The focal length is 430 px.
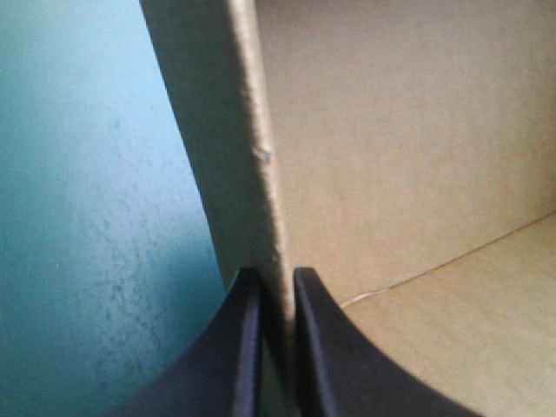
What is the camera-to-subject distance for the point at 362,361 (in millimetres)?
73

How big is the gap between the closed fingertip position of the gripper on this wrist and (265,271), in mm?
17

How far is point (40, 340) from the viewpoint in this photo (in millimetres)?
282

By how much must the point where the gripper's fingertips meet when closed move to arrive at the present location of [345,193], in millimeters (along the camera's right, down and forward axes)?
(33, -29, 91)

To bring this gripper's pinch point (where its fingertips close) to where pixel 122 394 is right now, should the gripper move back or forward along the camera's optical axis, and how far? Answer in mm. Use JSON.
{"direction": "forward", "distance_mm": 164}

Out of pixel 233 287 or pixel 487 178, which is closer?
pixel 233 287

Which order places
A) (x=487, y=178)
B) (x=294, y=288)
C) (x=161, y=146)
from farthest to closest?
(x=161, y=146), (x=487, y=178), (x=294, y=288)

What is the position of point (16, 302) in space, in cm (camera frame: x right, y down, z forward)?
(-17.1, 7.6, 28.7)

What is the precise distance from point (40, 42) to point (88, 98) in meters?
0.065

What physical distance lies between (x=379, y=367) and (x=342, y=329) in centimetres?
1.4

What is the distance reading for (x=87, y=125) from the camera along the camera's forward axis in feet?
1.148

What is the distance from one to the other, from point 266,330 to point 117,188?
0.252 m

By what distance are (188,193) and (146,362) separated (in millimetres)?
131

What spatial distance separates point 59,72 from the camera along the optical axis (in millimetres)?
360

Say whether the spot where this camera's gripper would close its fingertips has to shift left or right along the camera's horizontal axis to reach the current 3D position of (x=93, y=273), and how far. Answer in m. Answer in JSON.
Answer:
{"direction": "left", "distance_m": 0.130}

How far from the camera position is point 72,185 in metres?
0.327

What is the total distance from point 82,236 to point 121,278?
42mm

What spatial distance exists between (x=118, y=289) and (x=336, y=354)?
268mm

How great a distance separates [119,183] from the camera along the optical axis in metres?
0.340

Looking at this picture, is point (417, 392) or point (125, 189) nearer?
point (417, 392)

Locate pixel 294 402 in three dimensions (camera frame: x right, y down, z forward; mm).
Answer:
(5, 57, 114)

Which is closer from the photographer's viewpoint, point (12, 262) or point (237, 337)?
point (237, 337)

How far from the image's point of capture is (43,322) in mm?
287

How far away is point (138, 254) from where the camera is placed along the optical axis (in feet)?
1.059

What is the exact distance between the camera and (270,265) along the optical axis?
10.2 centimetres

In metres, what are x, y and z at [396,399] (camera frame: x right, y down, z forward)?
(0.017, 0.030, 0.061)

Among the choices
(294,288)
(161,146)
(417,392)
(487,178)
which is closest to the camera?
(417,392)
